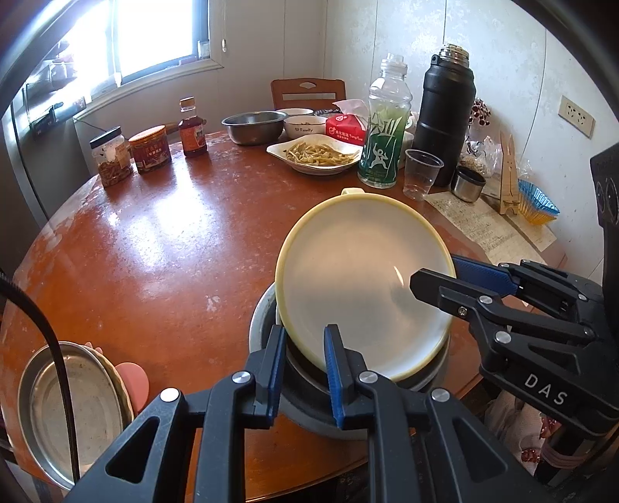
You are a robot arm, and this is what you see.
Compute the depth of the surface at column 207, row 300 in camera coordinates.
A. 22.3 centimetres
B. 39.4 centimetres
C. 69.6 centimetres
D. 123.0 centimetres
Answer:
A. 22.3 centimetres
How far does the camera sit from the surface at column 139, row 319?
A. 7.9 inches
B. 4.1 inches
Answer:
A. 7.9 inches
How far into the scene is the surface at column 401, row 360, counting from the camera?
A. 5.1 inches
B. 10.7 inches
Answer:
A. 5.1 inches
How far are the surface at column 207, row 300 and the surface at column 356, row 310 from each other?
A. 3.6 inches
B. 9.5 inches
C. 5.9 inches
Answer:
C. 5.9 inches
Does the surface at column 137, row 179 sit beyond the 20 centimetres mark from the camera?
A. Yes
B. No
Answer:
A. Yes
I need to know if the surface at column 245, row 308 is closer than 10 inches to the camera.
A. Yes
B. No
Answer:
A. Yes
